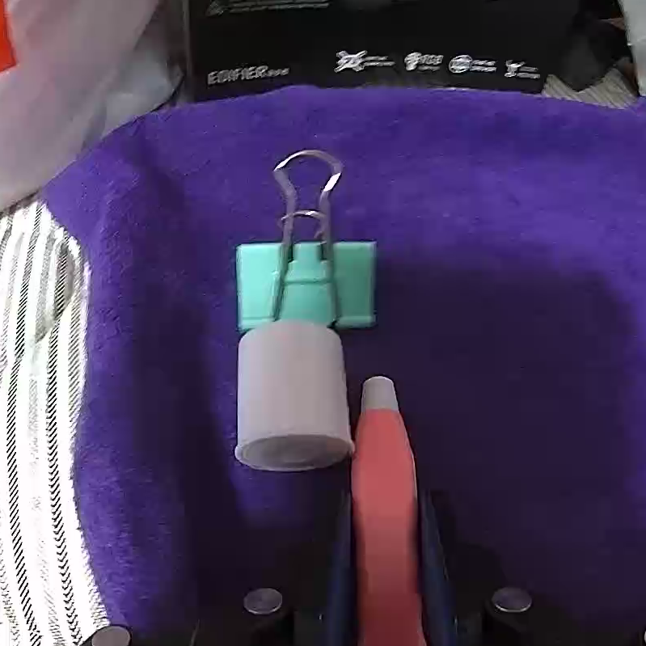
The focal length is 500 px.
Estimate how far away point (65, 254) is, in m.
0.161
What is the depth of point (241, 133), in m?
0.159
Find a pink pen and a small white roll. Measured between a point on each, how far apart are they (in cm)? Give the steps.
Pink pen: pixel (384, 494), depth ≈ 11.8 cm
Small white roll: pixel (294, 421), depth ≈ 11.3 cm
Difference in the image plane ≈ 2.8 cm
Depth difference = 11.8 - 11.3 = 0.5 cm
Straight-line distance = √(difference in the image plane² + depth difference²) = √(2.8² + 0.5²) = 2.8 cm
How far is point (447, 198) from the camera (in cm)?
19.0
